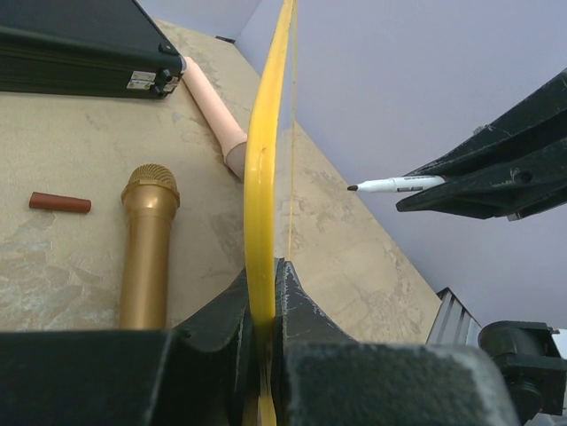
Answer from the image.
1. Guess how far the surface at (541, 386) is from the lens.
Roughly 33.5 cm from the viewpoint.
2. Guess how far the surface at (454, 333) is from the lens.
Roughly 58.9 cm from the viewpoint.
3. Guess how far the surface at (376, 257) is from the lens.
Roughly 58.2 cm from the viewpoint.
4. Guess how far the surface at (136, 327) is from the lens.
Roughly 23.1 cm from the viewpoint.
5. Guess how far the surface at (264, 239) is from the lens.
Roughly 8.9 cm from the viewpoint.
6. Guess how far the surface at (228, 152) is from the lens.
Roughly 44.3 cm from the viewpoint.
